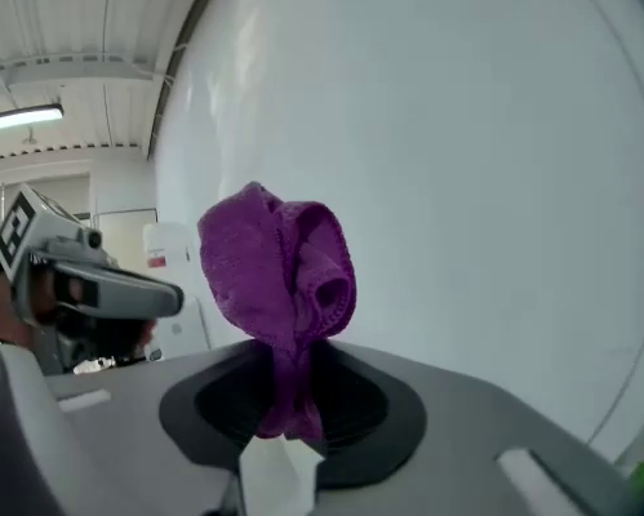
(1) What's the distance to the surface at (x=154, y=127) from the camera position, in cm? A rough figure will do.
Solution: 176 cm
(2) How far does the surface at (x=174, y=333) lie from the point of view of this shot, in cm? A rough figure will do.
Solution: 96 cm
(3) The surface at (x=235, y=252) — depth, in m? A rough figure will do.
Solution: 0.09 m
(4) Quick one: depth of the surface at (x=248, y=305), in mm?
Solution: 91 mm
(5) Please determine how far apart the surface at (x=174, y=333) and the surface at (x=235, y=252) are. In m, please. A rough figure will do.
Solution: 1.29 m
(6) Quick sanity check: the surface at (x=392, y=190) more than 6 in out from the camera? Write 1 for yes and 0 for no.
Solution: 1
